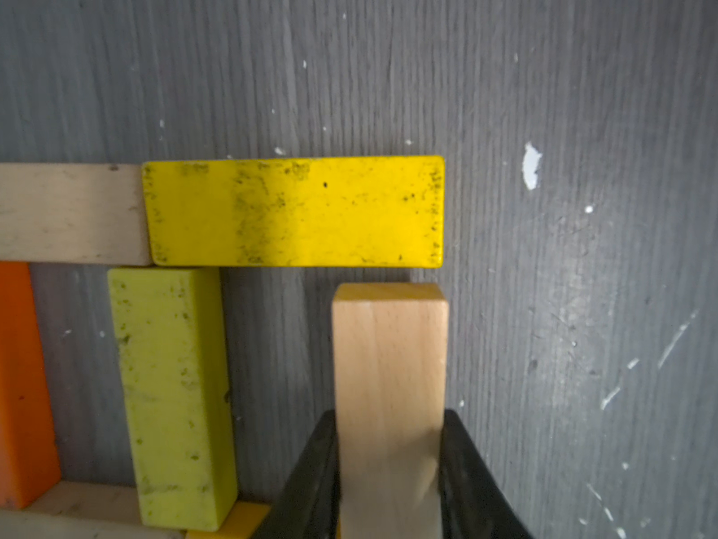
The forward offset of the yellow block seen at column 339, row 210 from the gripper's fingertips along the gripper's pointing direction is 0.022 m.
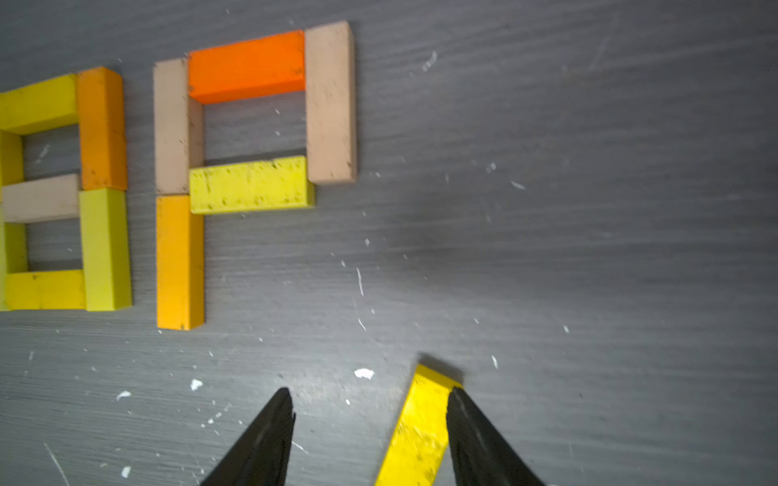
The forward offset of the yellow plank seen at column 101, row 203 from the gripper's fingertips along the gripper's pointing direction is 0.143 m.
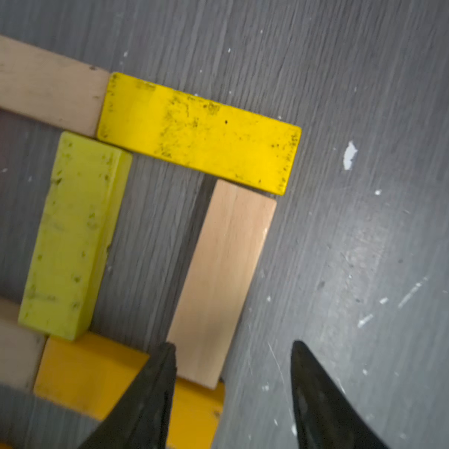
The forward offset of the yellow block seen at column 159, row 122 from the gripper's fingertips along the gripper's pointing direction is 0.055 m.
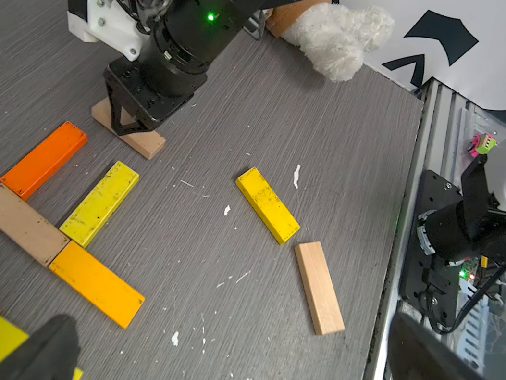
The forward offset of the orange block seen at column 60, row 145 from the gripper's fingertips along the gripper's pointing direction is 0.261 m.
